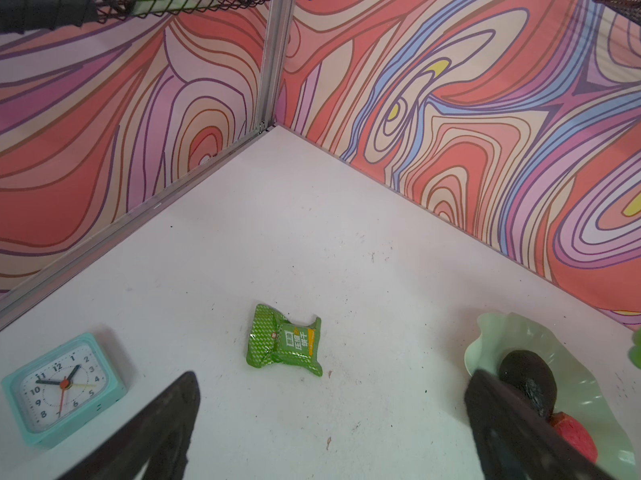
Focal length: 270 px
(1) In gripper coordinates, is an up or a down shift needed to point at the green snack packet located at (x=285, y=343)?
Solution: It's down.
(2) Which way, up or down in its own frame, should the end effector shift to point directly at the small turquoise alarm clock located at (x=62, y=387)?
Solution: Move down.
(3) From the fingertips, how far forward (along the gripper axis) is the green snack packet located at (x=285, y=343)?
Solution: Roughly 6.5 inches ahead of the tips.
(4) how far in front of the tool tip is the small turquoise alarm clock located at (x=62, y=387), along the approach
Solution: 3.4 inches.
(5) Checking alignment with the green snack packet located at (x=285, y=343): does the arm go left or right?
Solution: Left!
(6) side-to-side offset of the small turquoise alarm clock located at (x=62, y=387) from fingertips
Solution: About 8.6 inches to the left, I think.
